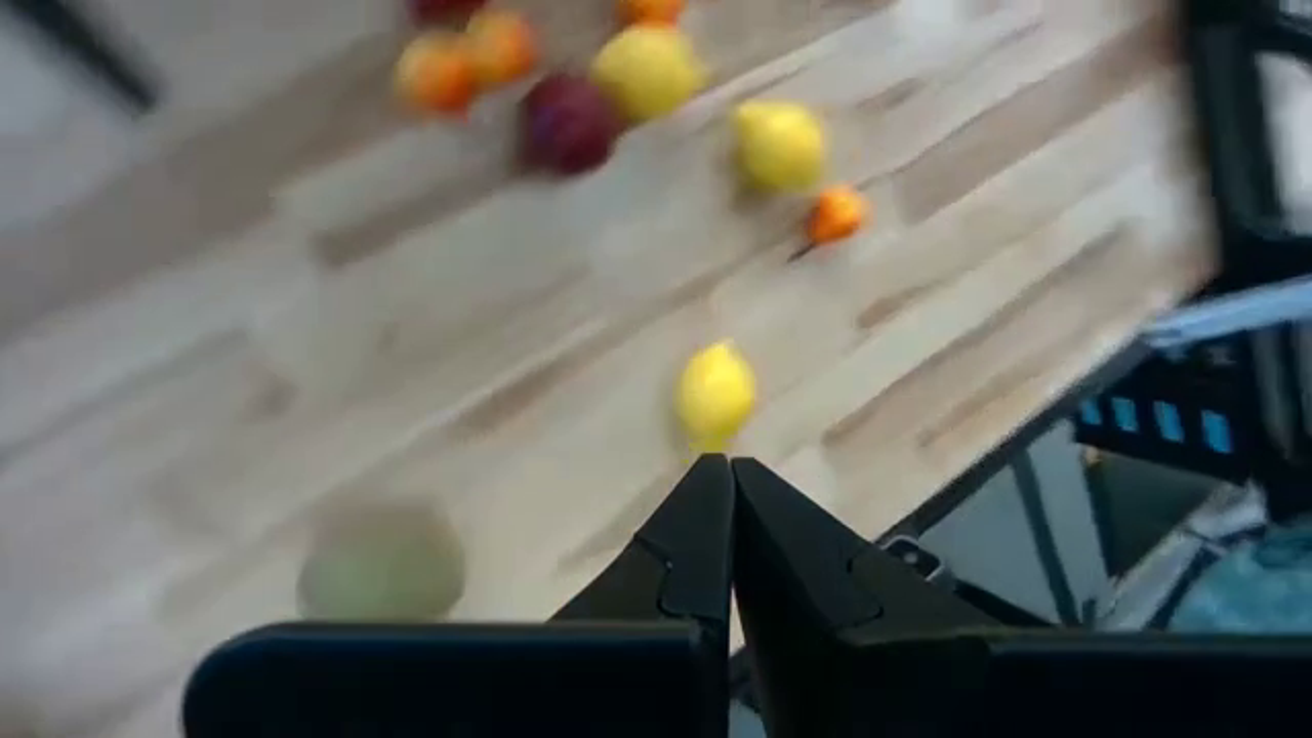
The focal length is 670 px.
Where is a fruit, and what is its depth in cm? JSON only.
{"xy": [648, 72], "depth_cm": 31.5}
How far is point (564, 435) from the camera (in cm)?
36.4
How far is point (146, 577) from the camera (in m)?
0.295
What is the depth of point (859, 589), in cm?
6.3
